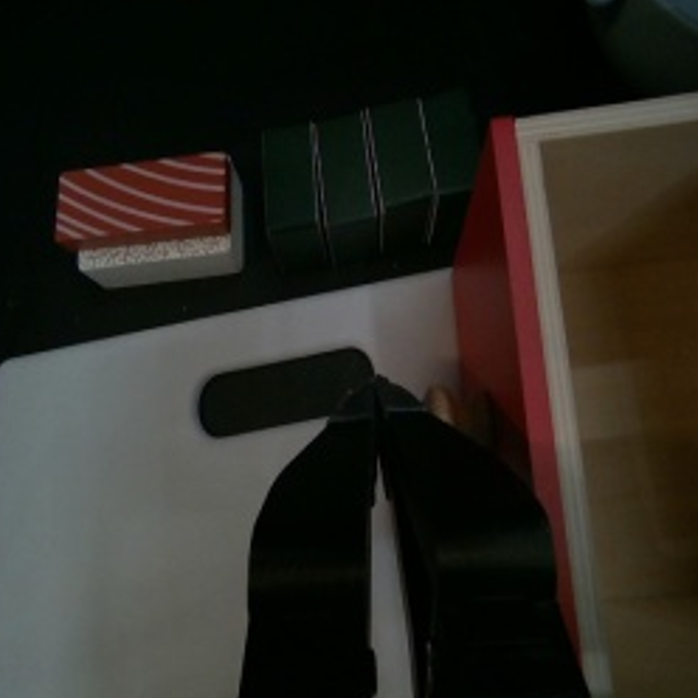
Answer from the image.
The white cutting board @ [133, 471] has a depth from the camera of 19 cm.
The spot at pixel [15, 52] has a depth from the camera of 24 cm.
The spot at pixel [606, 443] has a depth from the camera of 17 cm.
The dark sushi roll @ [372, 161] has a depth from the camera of 17 cm.
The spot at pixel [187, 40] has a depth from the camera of 23 cm.
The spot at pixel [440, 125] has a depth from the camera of 17 cm.
